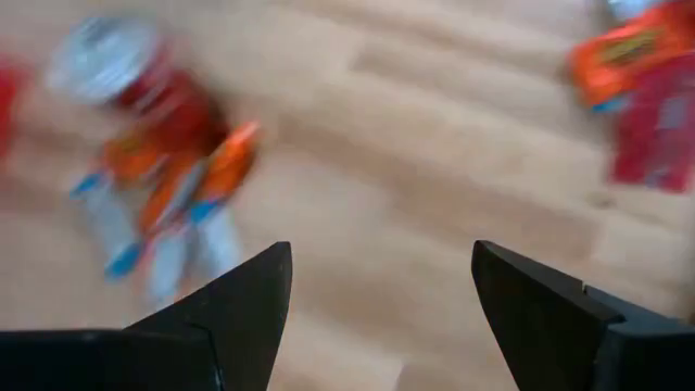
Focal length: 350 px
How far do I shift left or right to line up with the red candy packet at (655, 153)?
23.5 cm to the right

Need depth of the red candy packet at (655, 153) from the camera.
28.5 cm

